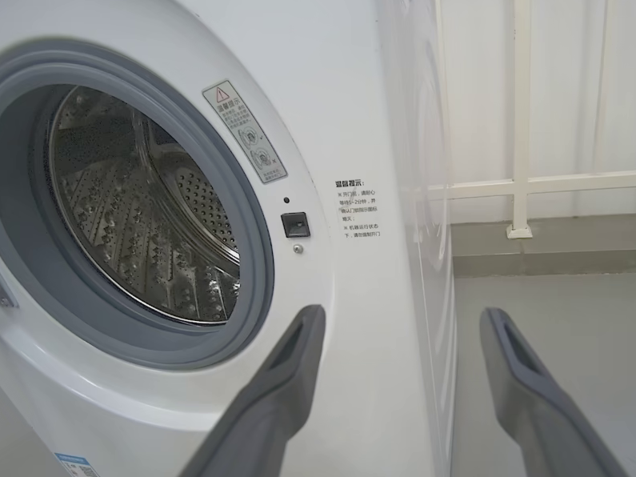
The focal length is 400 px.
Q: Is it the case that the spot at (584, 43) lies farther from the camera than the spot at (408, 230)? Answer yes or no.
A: yes
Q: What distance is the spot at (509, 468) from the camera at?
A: about 541 mm
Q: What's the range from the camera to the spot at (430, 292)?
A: about 394 mm
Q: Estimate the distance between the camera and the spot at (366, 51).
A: about 247 mm
